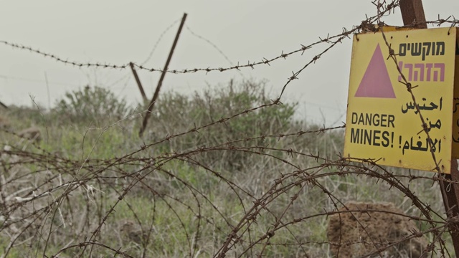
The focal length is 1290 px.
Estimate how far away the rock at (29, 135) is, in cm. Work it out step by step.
Edges: (18, 133), (41, 139)
Physical span ≈ 36.3 cm
Span in pixels = √((41 - 18)² + (139 - 133)²) = 24 px
Distance = focal length · physical span / span in pixels = 1290 · 36.3 / 24 = 1951.1 cm
